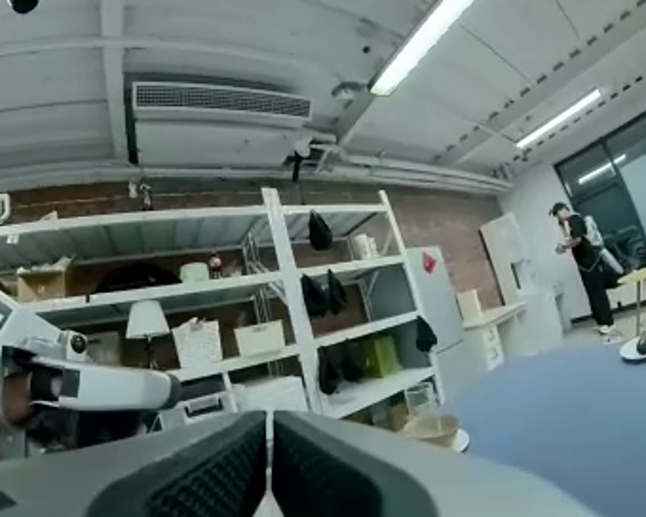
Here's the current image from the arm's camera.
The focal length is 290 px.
Q: dist the surface at (90,246) to the surface at (253,327)? A rough figure will do.
A: About 1.1 m
Q: How far does the camera sit from the surface at (333,320)? A rough figure will do.
A: About 2.3 m
Q: I'm checking: the surface at (37,137) further than 0.8 m from the camera?
A: Yes
Q: The surface at (124,337) closer than 2.2 m to the lens?
A: Yes
Q: Distance between the surface at (333,320) and the surface at (253,230) please
A rough figure will do.
A: About 1.0 m
